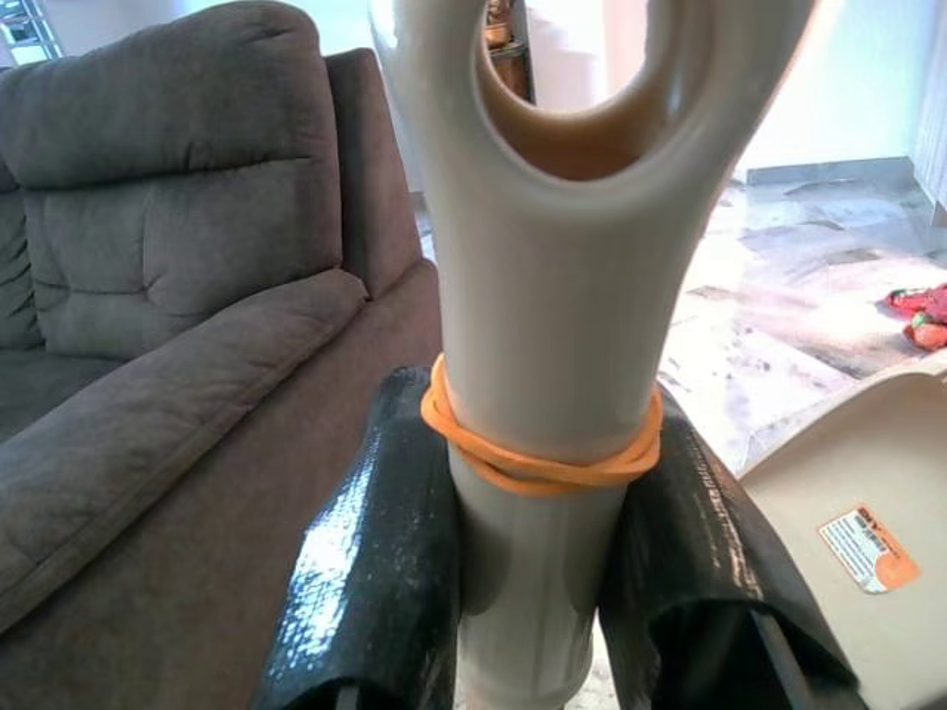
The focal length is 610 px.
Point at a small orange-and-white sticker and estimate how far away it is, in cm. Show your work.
Location: (861, 549)
Endpoints: (847, 571), (889, 534)
Span in pixels = √((889 - 847)² + (571 - 534)²) = 56 px
Physical span ≈ 5.1 cm
Depth = focal length · physical span / span in pixels = 610 · 5.1 / 56 = 55.6 cm
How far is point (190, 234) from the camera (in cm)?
94.3
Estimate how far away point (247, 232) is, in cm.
91.0
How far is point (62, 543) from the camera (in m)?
0.568
